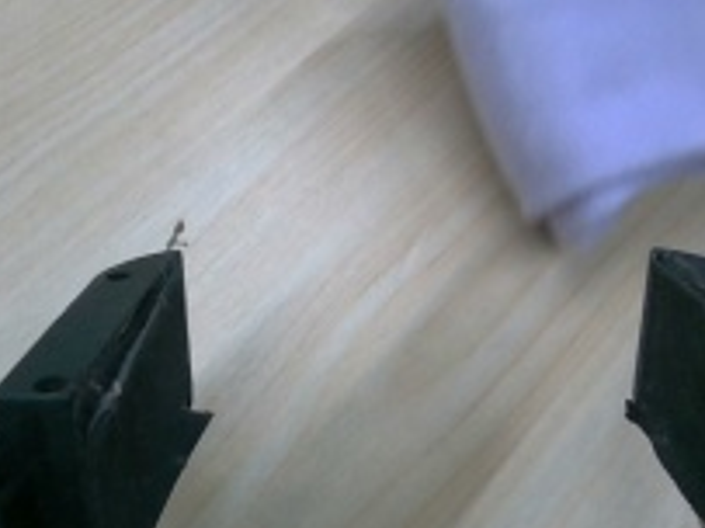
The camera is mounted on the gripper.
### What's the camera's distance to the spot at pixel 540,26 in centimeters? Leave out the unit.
12.2

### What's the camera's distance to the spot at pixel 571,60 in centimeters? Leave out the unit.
12.1

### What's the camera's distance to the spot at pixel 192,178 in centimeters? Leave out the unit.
13.4

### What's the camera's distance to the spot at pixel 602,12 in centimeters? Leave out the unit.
12.2

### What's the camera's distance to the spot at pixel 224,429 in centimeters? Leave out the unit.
11.8

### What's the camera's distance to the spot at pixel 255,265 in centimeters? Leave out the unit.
12.9

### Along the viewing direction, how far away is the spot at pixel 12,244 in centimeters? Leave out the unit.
12.4

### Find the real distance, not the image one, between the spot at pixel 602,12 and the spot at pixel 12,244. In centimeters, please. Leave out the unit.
10.4

